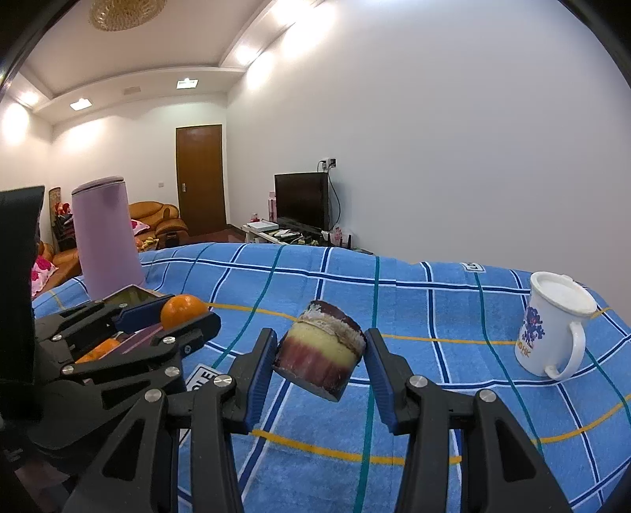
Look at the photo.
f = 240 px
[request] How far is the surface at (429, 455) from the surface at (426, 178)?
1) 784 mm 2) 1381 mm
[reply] 2) 1381 mm
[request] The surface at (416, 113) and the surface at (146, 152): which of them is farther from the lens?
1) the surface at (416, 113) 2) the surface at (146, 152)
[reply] 2) the surface at (146, 152)
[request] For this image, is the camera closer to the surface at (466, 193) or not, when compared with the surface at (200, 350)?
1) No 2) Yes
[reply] 1) No
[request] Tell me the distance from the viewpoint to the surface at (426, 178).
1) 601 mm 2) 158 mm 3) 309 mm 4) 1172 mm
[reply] 4) 1172 mm
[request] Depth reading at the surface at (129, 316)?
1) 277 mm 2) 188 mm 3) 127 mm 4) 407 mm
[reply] 3) 127 mm
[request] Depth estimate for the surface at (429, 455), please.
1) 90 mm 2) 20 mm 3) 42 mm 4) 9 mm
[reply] 3) 42 mm
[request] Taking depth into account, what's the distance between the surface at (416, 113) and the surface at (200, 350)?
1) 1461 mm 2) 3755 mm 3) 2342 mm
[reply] 1) 1461 mm
